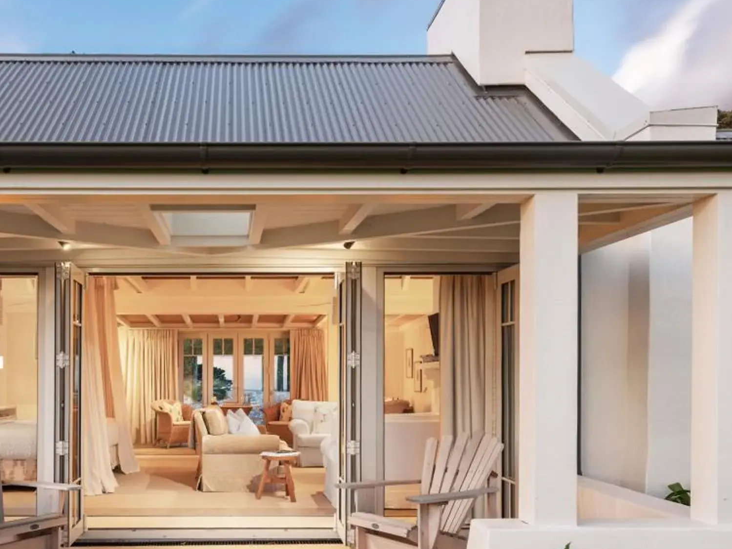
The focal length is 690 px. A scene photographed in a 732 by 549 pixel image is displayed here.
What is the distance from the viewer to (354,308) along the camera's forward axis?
216 inches

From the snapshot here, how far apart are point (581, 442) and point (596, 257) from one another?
140 centimetres

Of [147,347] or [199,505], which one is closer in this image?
[199,505]

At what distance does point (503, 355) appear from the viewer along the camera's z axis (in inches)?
227

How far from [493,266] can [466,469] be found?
1.85m

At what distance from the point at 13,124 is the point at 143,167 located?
1774mm

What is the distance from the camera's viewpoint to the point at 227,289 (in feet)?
34.4

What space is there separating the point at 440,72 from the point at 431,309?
492cm

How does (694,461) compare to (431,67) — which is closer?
(694,461)

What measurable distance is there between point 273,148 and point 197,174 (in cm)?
40

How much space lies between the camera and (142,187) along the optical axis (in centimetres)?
331

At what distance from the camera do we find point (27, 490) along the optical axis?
261 inches

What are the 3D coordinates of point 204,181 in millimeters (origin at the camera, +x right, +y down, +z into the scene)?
(-802, -457, 3363)

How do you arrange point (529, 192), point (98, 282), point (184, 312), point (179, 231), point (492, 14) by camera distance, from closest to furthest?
point (529, 192) < point (179, 231) < point (492, 14) < point (98, 282) < point (184, 312)

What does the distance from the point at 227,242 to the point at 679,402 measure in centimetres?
353

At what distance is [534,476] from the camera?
350 centimetres

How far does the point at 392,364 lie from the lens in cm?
1259

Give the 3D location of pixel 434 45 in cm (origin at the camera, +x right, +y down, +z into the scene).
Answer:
(60, -221, 724)

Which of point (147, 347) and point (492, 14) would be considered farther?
point (147, 347)

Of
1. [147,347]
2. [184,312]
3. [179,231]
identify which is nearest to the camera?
[179,231]

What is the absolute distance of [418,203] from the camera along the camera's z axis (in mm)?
4067

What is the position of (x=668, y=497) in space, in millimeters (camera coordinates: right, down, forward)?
(2086, 1604, 5248)

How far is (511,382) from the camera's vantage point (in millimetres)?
5745
